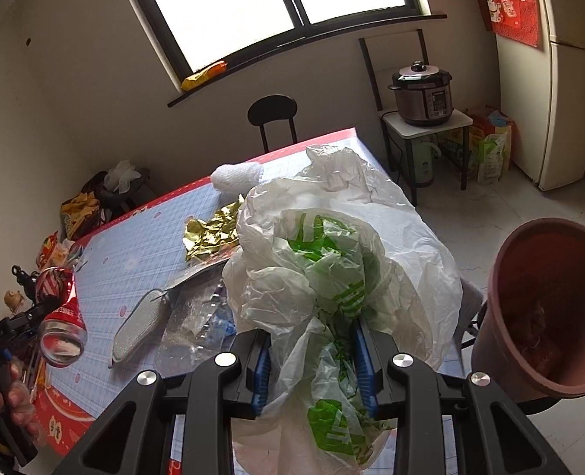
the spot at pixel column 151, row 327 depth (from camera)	36 cm
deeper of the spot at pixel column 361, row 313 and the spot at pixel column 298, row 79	the spot at pixel column 298, row 79
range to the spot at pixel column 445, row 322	11 cm
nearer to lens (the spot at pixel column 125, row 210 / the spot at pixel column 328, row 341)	the spot at pixel column 328, row 341
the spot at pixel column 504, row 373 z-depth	22 cm
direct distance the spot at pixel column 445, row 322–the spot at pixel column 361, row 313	5 cm
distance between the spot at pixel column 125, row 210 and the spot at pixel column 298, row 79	120 cm
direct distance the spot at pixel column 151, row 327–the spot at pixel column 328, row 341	37 cm
